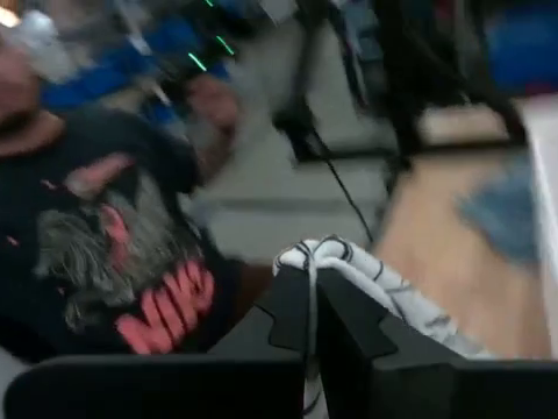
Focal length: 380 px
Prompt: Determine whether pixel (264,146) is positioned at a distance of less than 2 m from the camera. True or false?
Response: false

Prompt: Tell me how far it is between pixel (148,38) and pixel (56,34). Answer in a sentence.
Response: They're about 0.74 m apart.

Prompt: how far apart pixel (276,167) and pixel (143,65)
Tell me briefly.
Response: Best guess: 1.64 m.

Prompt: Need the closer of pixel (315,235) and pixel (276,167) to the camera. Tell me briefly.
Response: Pixel (315,235).

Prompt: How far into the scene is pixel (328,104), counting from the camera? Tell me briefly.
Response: About 3.35 m.

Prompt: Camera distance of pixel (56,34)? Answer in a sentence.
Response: I'd estimate 3.00 m.

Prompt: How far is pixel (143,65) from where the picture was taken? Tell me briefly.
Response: 3.39 m.

